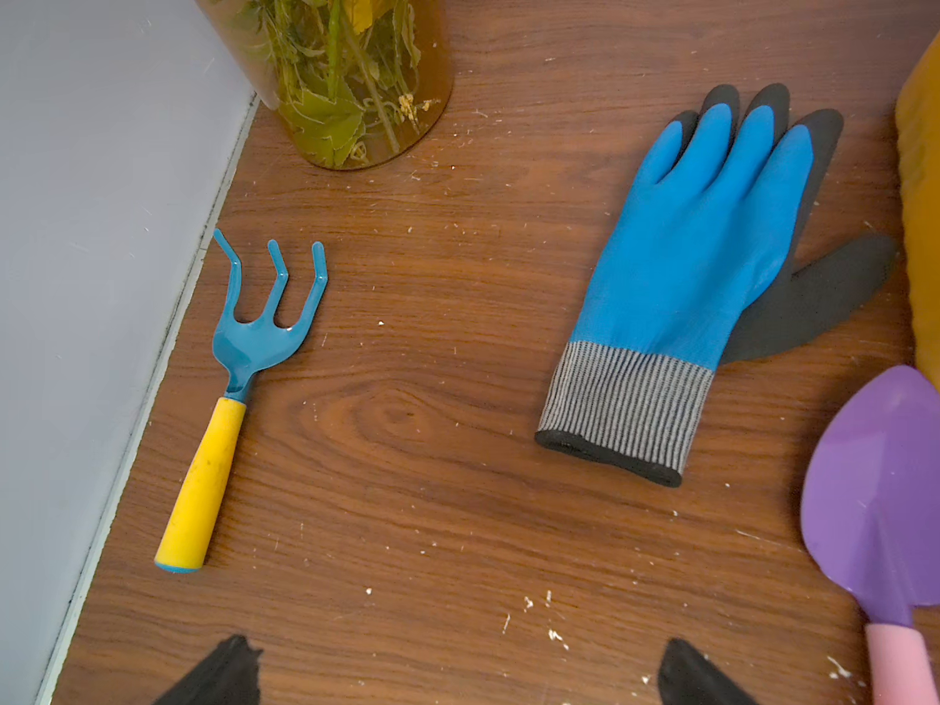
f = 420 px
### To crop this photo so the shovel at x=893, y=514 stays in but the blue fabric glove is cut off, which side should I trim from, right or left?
Left

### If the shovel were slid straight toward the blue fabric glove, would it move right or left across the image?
Left

